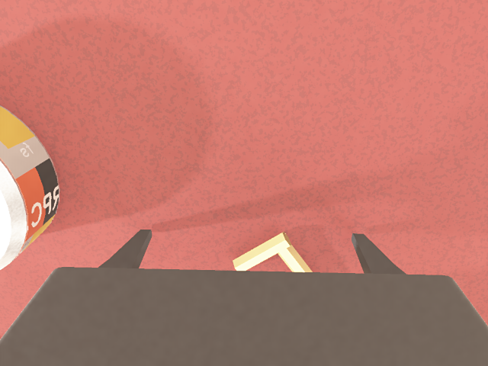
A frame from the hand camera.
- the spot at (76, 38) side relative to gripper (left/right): Left
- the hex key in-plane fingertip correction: Right 0.01 m, down 0.01 m
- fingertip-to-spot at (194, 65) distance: 0.09 m
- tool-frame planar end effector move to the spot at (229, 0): Left 0.01 m, up 0.11 m
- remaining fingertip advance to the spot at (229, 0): 0.01 m
